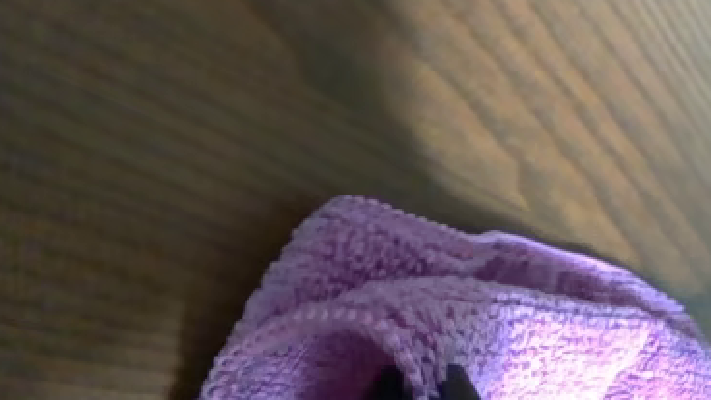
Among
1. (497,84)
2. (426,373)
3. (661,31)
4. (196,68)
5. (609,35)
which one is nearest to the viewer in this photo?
(426,373)

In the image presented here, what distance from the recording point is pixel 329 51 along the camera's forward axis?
13.0 centimetres

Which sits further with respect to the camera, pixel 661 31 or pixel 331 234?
pixel 661 31

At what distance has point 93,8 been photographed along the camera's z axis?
10.0 cm

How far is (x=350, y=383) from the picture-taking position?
11.2cm

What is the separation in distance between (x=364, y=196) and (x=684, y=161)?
177 millimetres

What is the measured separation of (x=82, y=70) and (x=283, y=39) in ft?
0.122

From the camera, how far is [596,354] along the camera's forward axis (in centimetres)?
17.6

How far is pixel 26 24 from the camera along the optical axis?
0.313 ft

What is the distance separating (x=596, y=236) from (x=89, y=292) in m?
0.165

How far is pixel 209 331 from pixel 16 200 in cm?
4.2

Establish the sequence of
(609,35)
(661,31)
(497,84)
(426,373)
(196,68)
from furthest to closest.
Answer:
1. (661,31)
2. (609,35)
3. (497,84)
4. (196,68)
5. (426,373)

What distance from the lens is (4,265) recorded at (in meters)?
0.099

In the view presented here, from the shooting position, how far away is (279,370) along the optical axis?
11.0 centimetres

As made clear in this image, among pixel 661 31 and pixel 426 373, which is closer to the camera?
pixel 426 373

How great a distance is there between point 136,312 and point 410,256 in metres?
0.057

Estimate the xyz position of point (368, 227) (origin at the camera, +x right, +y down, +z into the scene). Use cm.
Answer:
(0.3, 0.6, 13.3)

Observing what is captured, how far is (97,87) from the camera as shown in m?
0.103

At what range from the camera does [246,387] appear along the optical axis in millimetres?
109

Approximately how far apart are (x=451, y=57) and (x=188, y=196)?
7.4 cm

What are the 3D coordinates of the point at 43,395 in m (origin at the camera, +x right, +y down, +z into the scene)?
(-0.049, 0.031, 0.106)

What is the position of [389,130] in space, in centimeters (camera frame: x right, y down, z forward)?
(0.8, -1.6, 14.3)
